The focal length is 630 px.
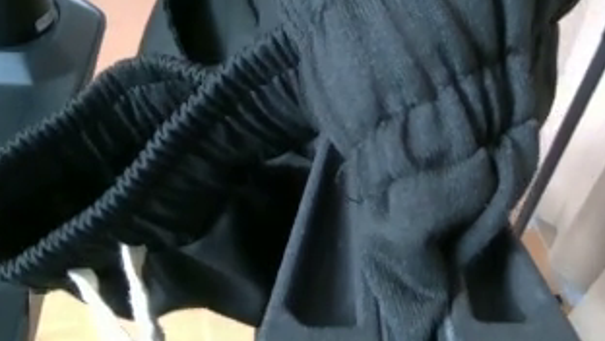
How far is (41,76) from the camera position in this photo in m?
0.496

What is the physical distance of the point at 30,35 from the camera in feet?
1.653

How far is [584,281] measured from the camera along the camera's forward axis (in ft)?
4.192

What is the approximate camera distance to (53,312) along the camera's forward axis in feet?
4.175

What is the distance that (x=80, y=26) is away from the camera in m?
0.534

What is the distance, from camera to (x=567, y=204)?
129.6 cm

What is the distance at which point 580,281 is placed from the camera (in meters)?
1.295
